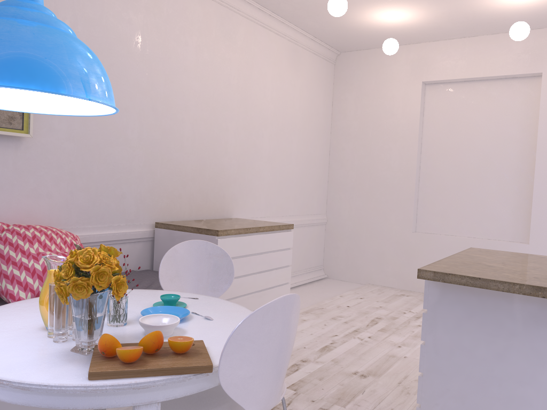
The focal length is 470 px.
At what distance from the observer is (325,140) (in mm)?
6098

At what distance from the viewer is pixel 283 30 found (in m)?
5.12

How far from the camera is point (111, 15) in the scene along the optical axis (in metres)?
3.33

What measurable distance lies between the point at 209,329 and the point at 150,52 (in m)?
2.56

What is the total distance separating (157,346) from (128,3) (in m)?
2.85

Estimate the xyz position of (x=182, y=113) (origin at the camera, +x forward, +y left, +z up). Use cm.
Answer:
(397, 76, 76)

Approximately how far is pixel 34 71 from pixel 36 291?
159 cm

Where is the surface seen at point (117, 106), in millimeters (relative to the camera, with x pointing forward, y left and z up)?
(3425, 1130, 713)

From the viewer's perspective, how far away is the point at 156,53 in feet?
12.1

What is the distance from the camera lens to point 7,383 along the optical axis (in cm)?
128

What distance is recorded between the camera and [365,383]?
9.57ft

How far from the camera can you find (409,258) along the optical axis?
5.65 m

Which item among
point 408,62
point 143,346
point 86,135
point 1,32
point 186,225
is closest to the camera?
point 1,32

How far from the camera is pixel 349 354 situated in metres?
3.40

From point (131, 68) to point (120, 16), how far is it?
36cm

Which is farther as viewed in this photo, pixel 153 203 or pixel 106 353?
pixel 153 203

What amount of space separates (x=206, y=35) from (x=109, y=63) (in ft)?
3.58

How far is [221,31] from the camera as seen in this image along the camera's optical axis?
4.30 metres

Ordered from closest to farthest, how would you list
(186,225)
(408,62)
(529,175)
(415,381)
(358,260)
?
(415,381), (186,225), (529,175), (408,62), (358,260)

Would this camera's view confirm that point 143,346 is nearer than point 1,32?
No

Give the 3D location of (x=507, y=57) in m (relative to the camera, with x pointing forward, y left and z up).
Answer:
(5.05, -2.49, 1.57)

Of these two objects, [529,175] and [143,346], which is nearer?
[143,346]

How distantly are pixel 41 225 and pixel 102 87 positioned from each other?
1.89 m
